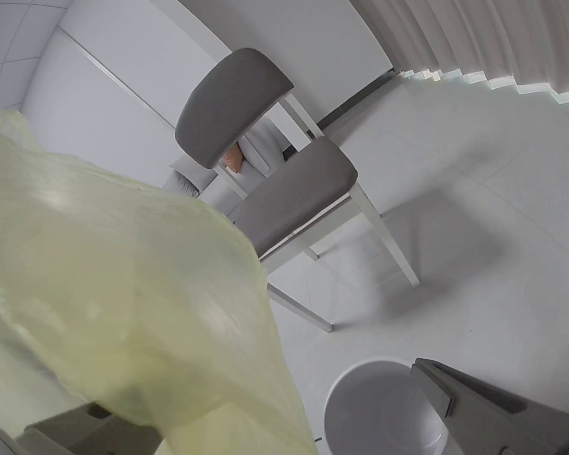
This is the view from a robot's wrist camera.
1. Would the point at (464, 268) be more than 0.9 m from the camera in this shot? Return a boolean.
False
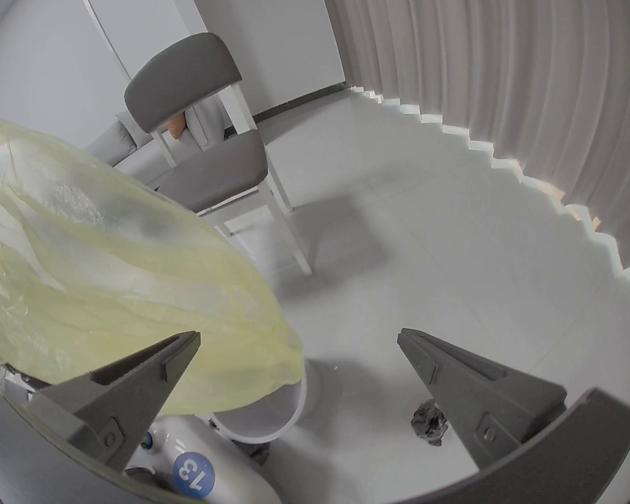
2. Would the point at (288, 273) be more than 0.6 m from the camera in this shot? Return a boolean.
True
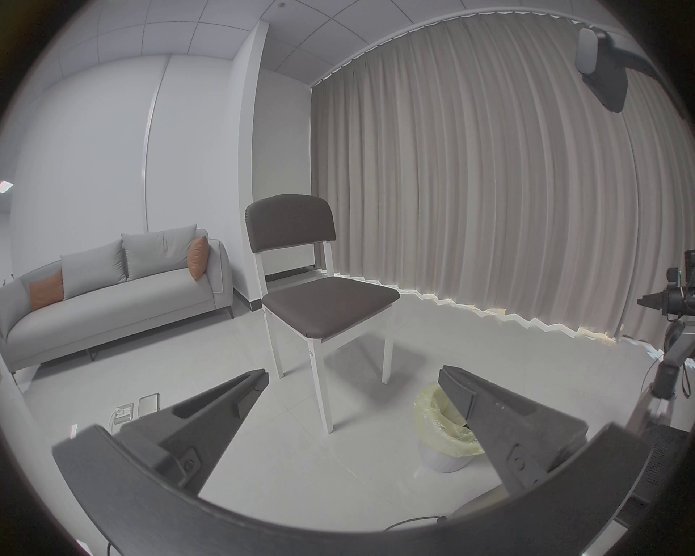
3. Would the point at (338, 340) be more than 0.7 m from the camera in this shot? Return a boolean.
False
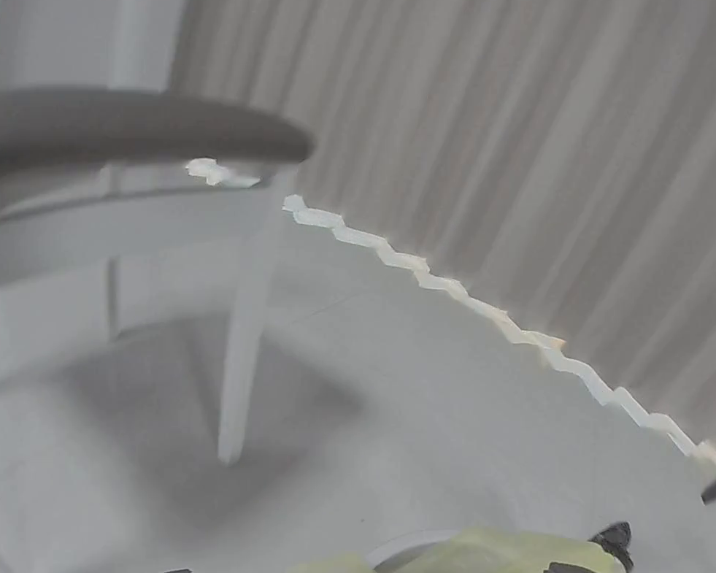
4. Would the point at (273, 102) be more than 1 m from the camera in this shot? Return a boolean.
True
